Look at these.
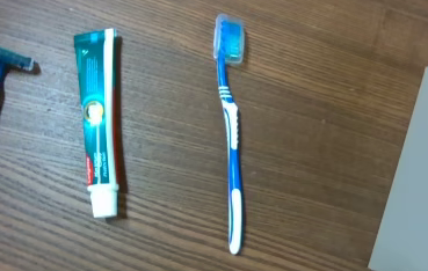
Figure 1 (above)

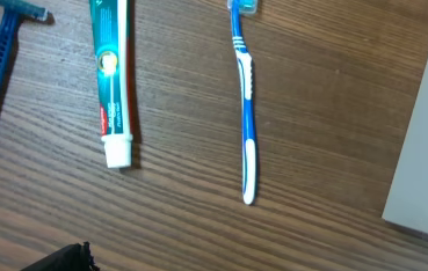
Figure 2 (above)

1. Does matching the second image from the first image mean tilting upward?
No.
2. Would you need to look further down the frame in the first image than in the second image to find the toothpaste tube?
Yes.
